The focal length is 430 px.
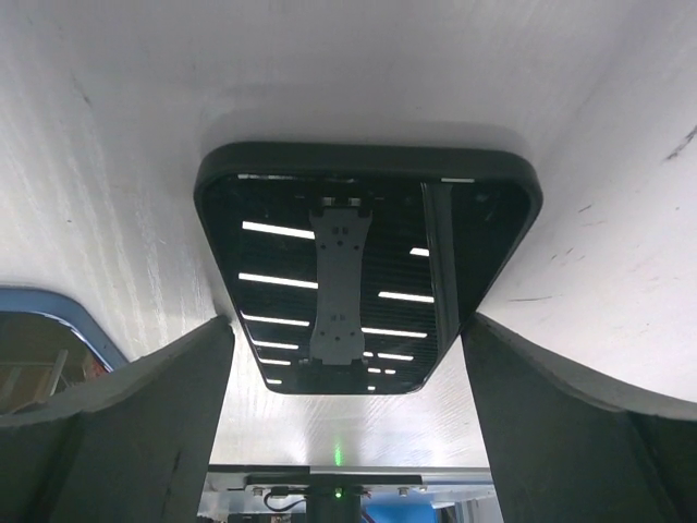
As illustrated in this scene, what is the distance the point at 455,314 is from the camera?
0.133m

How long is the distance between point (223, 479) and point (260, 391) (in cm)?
31.6

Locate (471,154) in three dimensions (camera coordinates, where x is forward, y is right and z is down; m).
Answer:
(0.087, 0.025, -0.023)

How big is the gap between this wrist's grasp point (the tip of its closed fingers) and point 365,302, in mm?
26

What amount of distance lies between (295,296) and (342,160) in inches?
1.98

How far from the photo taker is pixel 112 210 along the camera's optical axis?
102 millimetres

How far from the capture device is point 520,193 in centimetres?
8.8

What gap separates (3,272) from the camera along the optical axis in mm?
123

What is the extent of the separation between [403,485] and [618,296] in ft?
1.452

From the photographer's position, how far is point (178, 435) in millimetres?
102

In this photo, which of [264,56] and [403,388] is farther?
[403,388]

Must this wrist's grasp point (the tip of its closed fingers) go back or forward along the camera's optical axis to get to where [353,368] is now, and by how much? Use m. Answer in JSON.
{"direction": "forward", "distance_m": 0.019}

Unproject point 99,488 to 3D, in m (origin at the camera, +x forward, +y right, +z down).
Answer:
(0.070, -0.042, 0.037)

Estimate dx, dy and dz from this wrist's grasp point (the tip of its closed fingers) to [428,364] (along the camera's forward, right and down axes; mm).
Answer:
(19, 33, 21)

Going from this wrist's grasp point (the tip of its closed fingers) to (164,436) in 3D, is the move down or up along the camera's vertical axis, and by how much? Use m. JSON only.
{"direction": "down", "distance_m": 0.020}

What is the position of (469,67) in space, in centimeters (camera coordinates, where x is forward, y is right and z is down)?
(7.3, 2.1, -3.5)

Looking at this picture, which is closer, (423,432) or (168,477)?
(168,477)

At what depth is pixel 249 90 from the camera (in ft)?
0.250

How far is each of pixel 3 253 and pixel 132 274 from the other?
0.032 metres

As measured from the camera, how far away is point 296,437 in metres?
0.324

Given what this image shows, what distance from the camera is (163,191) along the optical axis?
9.7 cm

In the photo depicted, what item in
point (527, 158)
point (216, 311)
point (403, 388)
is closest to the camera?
point (527, 158)

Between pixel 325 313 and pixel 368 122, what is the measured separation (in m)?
0.065

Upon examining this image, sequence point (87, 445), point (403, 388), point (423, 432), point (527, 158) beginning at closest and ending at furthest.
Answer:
point (87, 445)
point (527, 158)
point (403, 388)
point (423, 432)

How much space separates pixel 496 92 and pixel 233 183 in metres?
0.053

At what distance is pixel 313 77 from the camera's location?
0.244ft
